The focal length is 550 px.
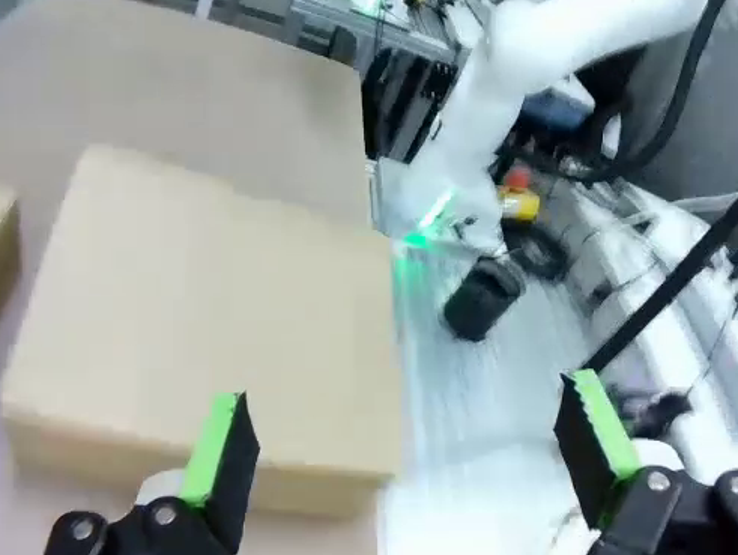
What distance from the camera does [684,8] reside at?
0.621m

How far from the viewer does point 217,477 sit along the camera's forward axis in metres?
0.104

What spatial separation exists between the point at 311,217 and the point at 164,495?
1.196ft

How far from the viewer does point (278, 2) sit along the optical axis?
293.8 centimetres

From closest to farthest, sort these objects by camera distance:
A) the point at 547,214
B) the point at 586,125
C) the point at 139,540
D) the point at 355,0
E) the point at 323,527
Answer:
the point at 139,540, the point at 323,527, the point at 547,214, the point at 355,0, the point at 586,125

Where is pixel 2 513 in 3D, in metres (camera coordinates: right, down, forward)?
(-0.233, 0.153, 0.269)

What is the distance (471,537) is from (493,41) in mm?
642

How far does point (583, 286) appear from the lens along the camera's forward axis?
98.6cm

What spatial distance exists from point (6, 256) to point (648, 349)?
86.8 cm

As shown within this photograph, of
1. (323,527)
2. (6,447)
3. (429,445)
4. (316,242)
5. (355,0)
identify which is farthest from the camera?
(355,0)

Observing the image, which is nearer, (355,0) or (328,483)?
(328,483)

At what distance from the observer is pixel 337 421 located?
337 millimetres

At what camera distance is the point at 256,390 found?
1.071 feet

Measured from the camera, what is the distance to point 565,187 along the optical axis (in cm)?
108.2

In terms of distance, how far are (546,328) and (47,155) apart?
77.8cm

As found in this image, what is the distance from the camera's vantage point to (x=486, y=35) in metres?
0.730

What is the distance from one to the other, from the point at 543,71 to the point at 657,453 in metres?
0.687

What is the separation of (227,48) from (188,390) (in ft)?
2.210

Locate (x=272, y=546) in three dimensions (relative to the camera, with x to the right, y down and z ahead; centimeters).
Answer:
(-6.6, 18.4, 33.8)

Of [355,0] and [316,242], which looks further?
[355,0]

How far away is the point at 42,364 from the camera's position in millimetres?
271

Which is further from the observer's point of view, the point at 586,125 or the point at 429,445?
the point at 586,125

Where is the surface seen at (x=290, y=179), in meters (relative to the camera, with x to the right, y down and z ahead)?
(-0.092, -0.114, 0.630)
